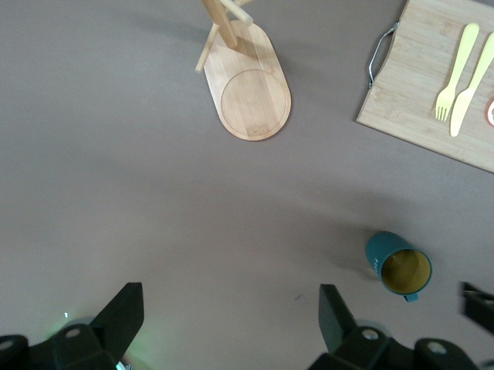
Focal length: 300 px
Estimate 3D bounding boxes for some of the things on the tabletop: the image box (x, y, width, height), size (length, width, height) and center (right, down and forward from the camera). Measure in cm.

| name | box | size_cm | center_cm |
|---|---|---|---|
| blue mug | [366, 232, 66, 70] | [9.3, 8.4, 9.3] | [25.9, 13.4, 52.4] |

